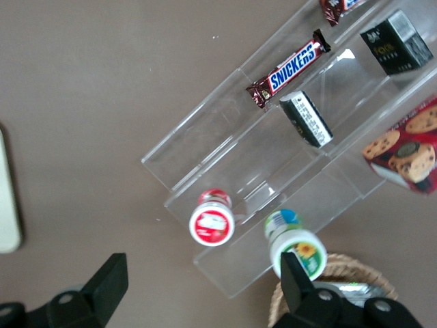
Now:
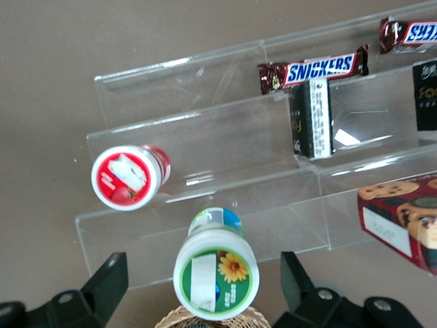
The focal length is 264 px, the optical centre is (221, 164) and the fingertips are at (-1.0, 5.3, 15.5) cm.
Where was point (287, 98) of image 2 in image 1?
[280, 107]
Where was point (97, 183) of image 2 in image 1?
[198, 236]
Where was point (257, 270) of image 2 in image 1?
[319, 244]
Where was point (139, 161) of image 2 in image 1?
[214, 212]
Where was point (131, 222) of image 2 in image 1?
[228, 247]
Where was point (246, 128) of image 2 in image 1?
[264, 143]
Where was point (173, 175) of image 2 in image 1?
[234, 200]
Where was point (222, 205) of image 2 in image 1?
[277, 207]
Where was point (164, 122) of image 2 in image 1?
[208, 170]
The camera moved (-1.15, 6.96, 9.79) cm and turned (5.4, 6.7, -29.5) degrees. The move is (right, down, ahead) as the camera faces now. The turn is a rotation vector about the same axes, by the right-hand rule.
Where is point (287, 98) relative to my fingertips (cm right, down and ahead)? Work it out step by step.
Match in image 1: (280, 107)
Lens distortion: small
Without the rotation = (280, 107) rotated by (-5.4, -6.7, 29.5) degrees = (263, 160)
Shift in y = 160 - 98 = 62 px
Pixels from centre = 160 - 164 = -4 px
Depth = (focal length * move down - pixels from centre * move ahead) / shift = (264 * 6.96 - (-4) * 9.79) / 62 = (1837.44 - (-39.16)) / 62 = 1876.6 / 62 = 30.3 cm
Right of the camera = (x - centre x) * depth / focal length = (287 - 221) * 30.3 / 264 = 7.6 cm
Down from the camera = (y - centre y) * depth / focal length = (98 - 164) * 30.3 / 264 = -7.6 cm
From the fingertips = (right, down, depth) - fingertips = (7.6, -7.6, 30.3) - (-1.0, 5.3, 15.5) = (8.6, -12.9, 14.8) cm
If I closed now, would that point be between the fingertips? no
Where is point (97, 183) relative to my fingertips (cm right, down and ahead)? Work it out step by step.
Match in image 1: (198, 236)
Lens distortion: small
Without the rotation = (198, 236) rotated by (-5.4, -6.7, 29.5) degrees = (126, 235)
Shift in y = 235 - 183 = 52 px
Pixels from centre = 235 - 164 = 71 px
Depth = (focal length * move down - pixels from centre * move ahead) / shift = (264 * 6.96 - 71 * 9.79) / 52 = (1837.44 - 695.09) / 52 = 1142.35 / 52 = 22.0 cm
Right of the camera = (x - centre x) * depth / focal length = (97 - 221) * 22.0 / 264 = -10.3 cm
Down from the camera = (y - centre y) * depth / focal length = (183 - 164) * 22.0 / 264 = 1.6 cm
From the fingertips = (right, down, depth) - fingertips = (-10.3, 1.6, 22.0) - (-1.0, 5.3, 15.5) = (-9.3, -3.7, 6.5) cm
If I closed now, would that point be between the fingertips? no
